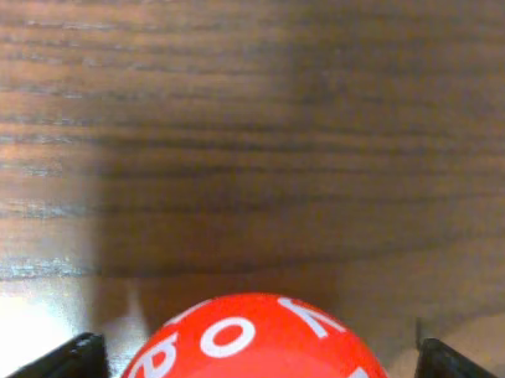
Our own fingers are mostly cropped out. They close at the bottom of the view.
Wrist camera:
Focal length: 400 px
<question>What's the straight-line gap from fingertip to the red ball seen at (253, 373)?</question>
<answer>0.029 metres.</answer>
